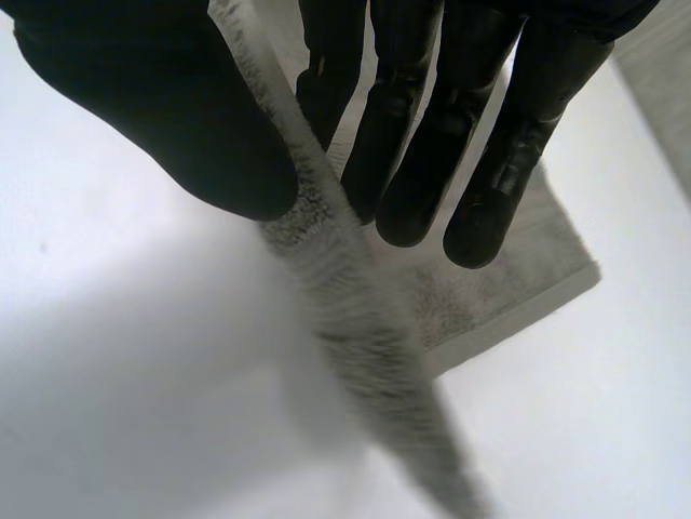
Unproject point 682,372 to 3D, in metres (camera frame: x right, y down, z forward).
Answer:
(0.358, 0.122, 0.441)

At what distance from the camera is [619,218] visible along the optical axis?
19.40 inches

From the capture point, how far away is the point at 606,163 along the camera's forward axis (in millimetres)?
516

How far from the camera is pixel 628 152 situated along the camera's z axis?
0.549 metres

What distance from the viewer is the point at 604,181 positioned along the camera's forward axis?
503 millimetres

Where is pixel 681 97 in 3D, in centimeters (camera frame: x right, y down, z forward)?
(45.7, -21.2, 56.6)

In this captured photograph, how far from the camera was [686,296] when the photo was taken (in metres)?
0.491

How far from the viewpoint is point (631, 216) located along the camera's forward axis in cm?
50.5

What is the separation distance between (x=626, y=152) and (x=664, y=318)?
220 millimetres

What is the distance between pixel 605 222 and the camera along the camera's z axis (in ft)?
1.575

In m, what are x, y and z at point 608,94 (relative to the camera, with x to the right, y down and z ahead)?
(0.362, -0.219, 0.572)

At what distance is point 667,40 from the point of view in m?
0.568

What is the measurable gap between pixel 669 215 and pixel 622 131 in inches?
4.91

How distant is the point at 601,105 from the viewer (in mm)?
550
